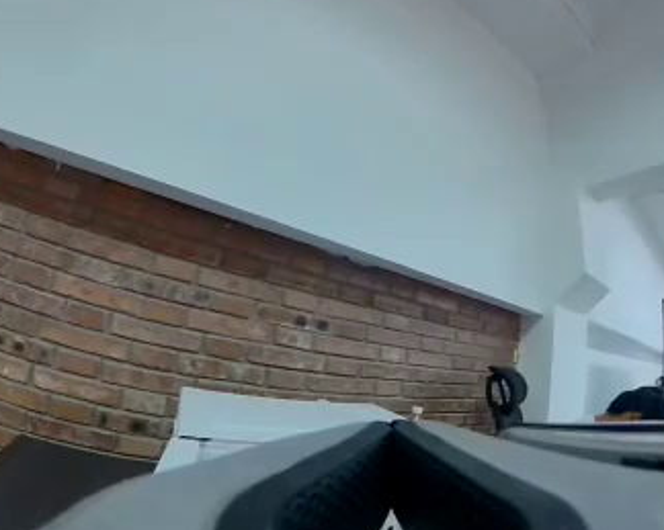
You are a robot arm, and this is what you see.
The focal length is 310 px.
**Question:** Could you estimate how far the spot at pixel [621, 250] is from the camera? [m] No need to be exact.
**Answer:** 1.88 m

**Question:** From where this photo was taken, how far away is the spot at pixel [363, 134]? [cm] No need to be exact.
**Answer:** 97 cm

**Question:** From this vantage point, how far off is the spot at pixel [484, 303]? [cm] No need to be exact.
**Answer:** 127 cm

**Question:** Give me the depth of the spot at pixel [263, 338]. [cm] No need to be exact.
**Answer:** 86 cm

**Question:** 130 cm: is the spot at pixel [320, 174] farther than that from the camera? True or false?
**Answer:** False

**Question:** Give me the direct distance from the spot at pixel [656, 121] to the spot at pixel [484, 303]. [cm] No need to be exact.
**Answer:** 134 cm

